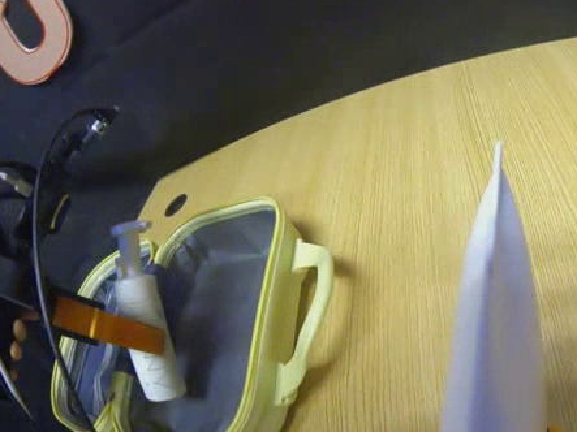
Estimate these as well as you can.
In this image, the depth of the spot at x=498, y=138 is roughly 17.4 in.
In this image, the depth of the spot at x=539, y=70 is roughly 19.5 in.
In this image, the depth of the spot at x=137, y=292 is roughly 12.7 in.
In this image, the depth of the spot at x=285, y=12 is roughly 21.6 in.
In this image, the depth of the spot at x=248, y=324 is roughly 17.6 in.
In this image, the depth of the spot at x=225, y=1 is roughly 21.1 in.
